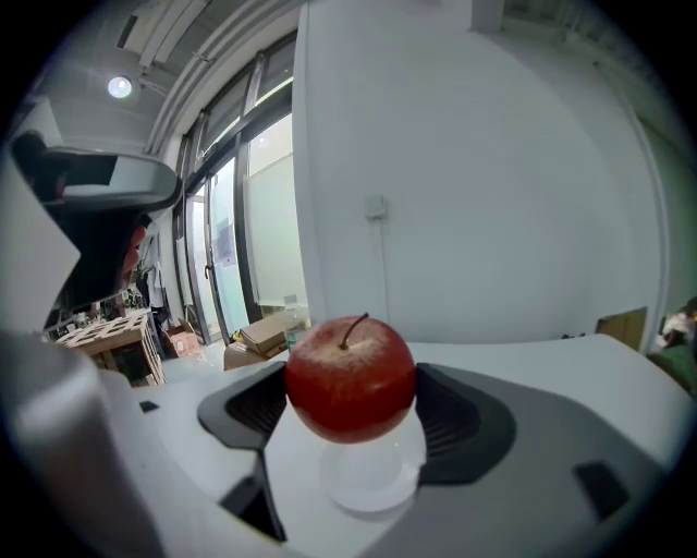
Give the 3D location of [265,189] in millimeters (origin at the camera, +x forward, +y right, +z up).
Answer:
(1185, -719, 762)

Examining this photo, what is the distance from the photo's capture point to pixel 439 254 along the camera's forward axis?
0.537 meters

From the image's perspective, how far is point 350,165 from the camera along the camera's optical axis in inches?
23.72

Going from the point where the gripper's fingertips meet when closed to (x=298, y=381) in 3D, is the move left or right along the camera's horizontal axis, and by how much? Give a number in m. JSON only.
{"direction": "left", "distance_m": 0.022}

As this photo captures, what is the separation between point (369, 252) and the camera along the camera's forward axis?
0.630 m

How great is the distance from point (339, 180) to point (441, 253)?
1.645 ft

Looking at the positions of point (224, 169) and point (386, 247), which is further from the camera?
point (224, 169)

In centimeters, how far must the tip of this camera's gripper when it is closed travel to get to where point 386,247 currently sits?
54.6

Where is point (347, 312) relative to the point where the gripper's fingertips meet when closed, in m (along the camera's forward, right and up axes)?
(0.594, -0.006, -0.086)

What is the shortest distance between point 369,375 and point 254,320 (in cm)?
167.0

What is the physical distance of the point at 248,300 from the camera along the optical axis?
4.503 feet

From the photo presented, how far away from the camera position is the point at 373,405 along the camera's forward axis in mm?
69

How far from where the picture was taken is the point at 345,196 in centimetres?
63.2

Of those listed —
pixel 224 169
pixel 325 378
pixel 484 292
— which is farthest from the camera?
pixel 224 169

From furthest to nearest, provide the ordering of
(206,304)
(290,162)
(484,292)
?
(206,304), (290,162), (484,292)

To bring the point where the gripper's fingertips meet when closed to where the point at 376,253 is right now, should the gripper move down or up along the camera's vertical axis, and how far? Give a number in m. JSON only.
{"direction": "up", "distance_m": 0.156}

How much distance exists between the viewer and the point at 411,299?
23.40 inches

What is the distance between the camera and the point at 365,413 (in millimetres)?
68

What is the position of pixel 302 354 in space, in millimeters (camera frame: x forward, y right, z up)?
(90, -29, -44)

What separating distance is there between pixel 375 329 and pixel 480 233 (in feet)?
1.970

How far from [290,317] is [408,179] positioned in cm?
60.6

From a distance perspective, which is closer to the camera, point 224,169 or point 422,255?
point 422,255

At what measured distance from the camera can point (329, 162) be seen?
63.3 cm

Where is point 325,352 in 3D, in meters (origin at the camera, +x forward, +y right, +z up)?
(0.088, -0.015, -0.041)

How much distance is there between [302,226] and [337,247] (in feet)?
0.649

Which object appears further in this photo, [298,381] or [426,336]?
[426,336]

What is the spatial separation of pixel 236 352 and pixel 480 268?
1.069 m
